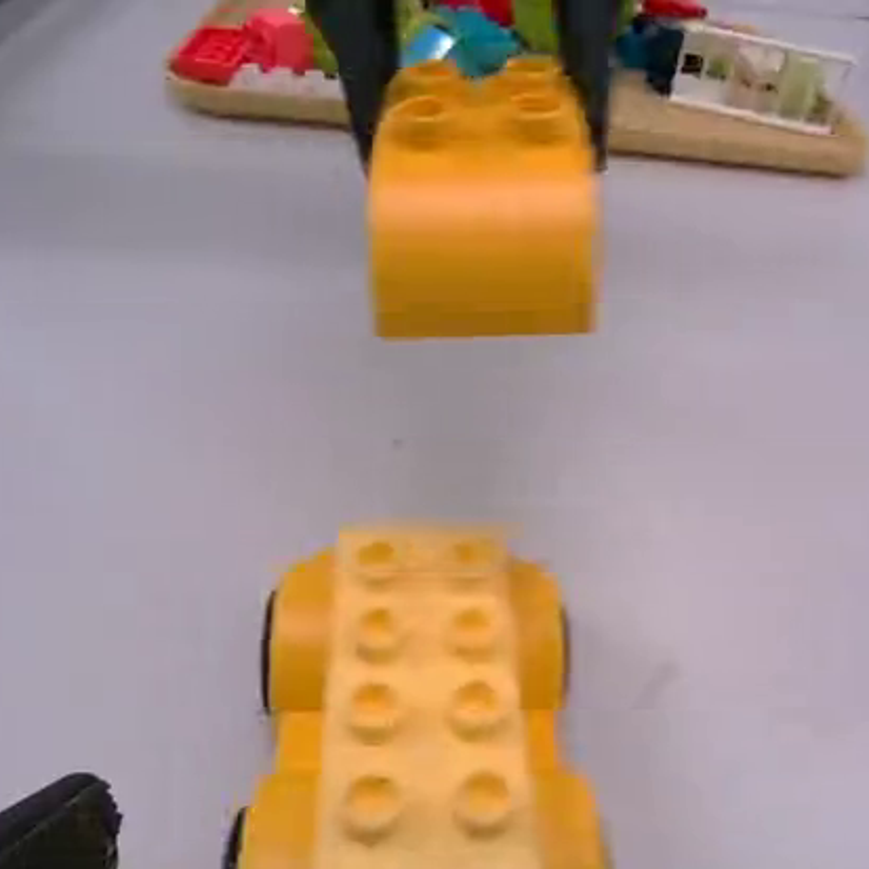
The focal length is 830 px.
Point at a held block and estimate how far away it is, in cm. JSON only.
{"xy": [482, 221], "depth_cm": 11.8}
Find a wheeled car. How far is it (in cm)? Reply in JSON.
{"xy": [430, 716], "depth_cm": 13.1}
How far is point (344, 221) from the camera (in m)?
0.343
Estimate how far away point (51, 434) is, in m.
0.229
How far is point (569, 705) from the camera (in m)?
0.183
